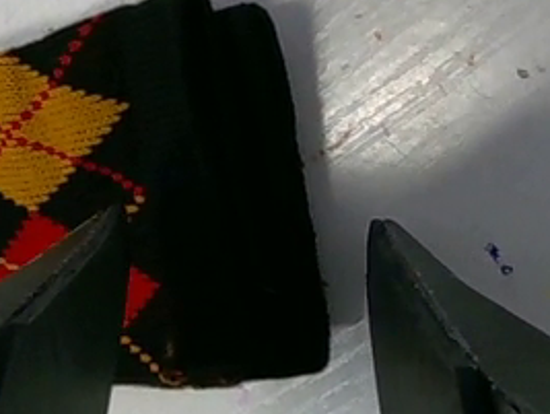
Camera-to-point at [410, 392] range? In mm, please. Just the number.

101

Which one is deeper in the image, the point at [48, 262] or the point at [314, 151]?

point at [314, 151]

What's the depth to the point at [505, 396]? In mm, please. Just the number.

71

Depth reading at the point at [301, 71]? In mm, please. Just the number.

155

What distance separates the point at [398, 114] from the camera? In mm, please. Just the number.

149

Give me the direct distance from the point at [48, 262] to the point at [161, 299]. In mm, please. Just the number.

50

